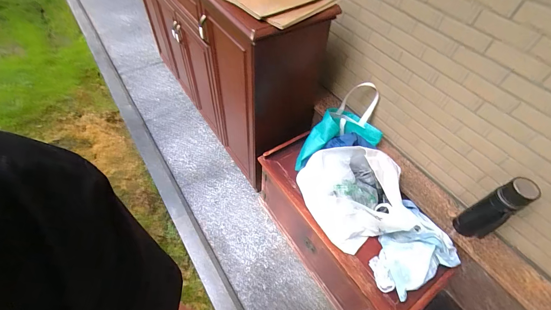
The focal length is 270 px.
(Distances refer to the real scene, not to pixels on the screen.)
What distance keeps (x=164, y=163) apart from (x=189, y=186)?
0.241 meters

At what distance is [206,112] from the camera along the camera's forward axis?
176.5 cm

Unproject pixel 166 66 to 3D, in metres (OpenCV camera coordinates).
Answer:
(-0.912, -0.735, 2.225)

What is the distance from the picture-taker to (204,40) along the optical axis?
113.5cm

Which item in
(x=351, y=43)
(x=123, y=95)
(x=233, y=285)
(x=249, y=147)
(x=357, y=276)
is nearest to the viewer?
(x=357, y=276)

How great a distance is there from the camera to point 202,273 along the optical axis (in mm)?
1305

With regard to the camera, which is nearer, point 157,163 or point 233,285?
point 233,285

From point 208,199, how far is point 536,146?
56.70 inches

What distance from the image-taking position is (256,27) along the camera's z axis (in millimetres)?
747

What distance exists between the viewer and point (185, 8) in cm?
115.0

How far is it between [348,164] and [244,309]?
0.856 meters

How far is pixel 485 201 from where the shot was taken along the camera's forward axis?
81.8cm

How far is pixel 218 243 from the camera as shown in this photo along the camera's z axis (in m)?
1.435

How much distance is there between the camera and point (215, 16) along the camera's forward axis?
0.913 metres

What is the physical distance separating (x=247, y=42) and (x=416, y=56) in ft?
1.906

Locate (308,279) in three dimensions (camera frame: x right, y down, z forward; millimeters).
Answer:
(165, 631, 1348)

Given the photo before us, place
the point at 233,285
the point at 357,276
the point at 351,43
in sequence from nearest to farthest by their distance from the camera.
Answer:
the point at 357,276 < the point at 351,43 < the point at 233,285

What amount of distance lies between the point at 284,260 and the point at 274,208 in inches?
11.03

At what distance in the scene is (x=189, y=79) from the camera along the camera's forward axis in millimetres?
1700

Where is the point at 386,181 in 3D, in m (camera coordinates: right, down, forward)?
(0.351, 0.084, 0.844)

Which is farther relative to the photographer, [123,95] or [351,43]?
[123,95]

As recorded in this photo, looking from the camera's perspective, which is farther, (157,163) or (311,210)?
(157,163)

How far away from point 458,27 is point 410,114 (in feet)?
1.170
